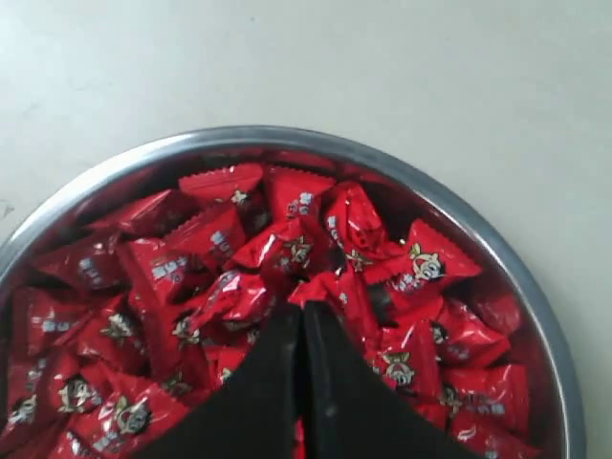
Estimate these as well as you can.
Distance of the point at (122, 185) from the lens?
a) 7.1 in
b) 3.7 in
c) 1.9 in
a
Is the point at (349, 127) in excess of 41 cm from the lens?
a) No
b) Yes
a
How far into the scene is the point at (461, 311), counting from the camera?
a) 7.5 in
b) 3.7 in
a
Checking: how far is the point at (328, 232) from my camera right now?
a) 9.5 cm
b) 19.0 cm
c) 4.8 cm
b
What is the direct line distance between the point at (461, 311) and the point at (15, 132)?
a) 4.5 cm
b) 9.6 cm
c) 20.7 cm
c
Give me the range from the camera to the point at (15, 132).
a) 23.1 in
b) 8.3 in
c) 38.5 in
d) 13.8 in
b
